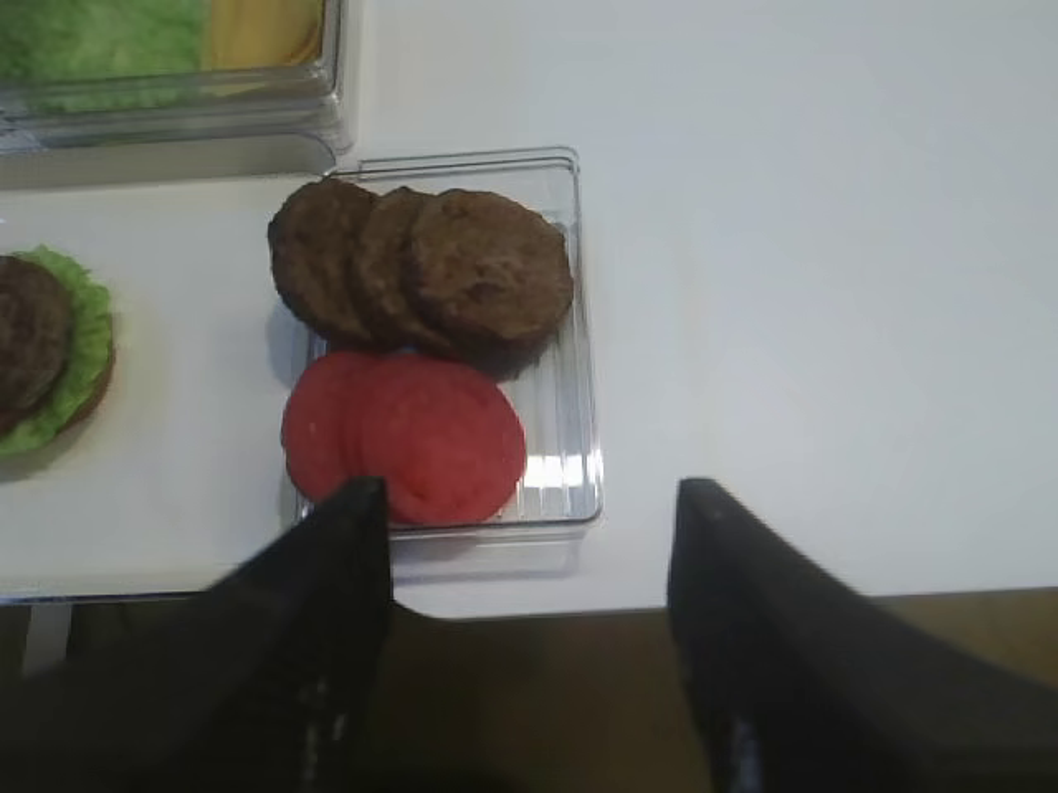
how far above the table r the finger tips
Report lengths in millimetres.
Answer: 267
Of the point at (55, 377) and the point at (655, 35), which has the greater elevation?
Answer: point at (55, 377)
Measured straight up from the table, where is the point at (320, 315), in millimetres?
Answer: 65
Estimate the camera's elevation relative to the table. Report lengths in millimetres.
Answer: 390
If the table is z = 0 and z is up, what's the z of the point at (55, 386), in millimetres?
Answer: 30
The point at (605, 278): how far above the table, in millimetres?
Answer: 0
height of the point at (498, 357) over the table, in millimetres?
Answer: 22
